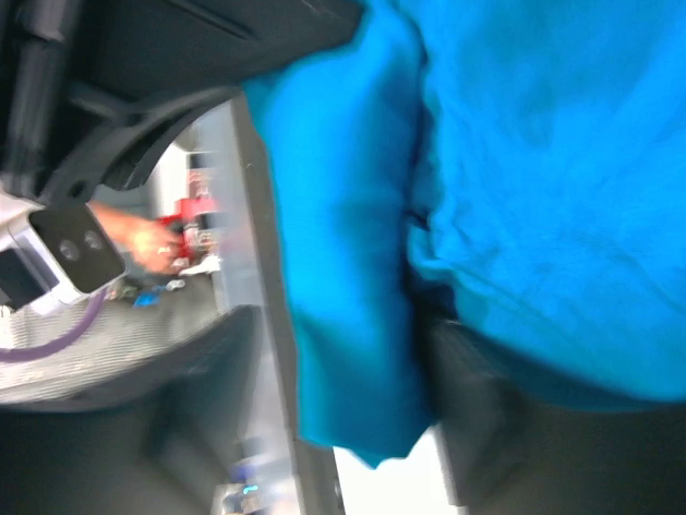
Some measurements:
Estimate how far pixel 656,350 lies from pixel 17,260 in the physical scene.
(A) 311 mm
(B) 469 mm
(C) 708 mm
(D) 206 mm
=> D
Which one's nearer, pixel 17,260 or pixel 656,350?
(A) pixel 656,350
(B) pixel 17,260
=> A
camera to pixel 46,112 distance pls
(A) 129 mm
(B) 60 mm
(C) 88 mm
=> A
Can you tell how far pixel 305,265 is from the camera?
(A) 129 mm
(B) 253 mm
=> A
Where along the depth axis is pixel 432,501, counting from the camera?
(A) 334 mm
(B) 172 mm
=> B
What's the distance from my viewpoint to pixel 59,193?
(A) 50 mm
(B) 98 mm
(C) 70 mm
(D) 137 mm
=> D
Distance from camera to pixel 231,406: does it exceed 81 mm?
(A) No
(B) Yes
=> B
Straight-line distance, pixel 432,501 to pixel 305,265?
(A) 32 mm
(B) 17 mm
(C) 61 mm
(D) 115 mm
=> D
